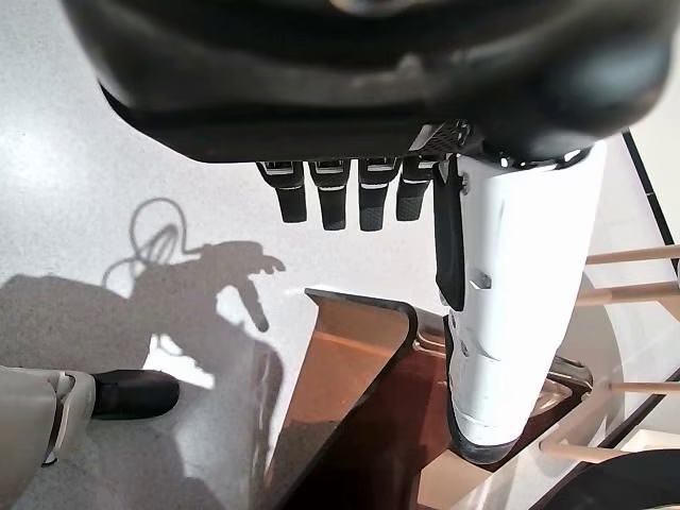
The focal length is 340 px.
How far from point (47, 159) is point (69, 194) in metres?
0.052

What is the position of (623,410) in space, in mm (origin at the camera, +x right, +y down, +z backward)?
(740, 433, -925)

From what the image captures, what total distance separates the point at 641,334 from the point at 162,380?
1.272 metres

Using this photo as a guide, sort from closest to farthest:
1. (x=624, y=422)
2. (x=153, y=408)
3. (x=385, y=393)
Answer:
(x=385, y=393), (x=153, y=408), (x=624, y=422)

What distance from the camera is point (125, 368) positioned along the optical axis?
433mm

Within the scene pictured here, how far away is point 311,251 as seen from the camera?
564 mm

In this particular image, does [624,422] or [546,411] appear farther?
[624,422]

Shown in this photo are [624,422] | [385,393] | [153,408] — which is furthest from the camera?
[624,422]

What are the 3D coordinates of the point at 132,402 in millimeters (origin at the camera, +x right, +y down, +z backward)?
(-248, 174, -393)

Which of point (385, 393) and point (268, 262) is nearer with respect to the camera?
point (385, 393)

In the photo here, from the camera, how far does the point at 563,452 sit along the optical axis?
2.455ft

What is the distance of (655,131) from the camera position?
1.188m

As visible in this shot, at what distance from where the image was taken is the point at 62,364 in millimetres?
409

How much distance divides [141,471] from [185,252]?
27.9cm

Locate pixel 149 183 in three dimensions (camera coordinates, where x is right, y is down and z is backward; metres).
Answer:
(-0.281, -0.094, -0.484)

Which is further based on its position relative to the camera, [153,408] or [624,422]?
[624,422]

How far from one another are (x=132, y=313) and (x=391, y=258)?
0.405 metres

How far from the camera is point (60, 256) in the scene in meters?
0.426

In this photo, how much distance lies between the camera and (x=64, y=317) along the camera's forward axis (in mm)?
417

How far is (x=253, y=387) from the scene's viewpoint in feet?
1.619

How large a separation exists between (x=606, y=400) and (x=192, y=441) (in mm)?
1003

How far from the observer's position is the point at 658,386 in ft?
2.881

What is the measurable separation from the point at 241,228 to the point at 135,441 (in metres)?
0.305
